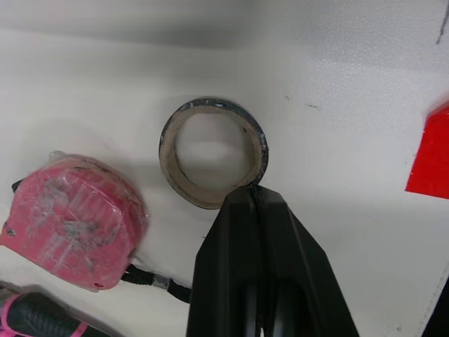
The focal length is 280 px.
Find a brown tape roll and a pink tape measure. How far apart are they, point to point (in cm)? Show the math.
Brown tape roll: pixel (212, 151), depth: about 10.4 cm
Pink tape measure: pixel (71, 221), depth: about 10.9 cm
Offset across the image: about 6.3 cm
Depth offset = 10.9 - 10.4 = 0.5 cm
Straight-line distance = sqrt(offset across the image^2 + depth offset^2) = sqrt(6.3^2 + 0.5^2) = 6.3 cm
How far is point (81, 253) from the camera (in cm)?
11.4
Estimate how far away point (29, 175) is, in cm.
10.7
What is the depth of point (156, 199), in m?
0.114
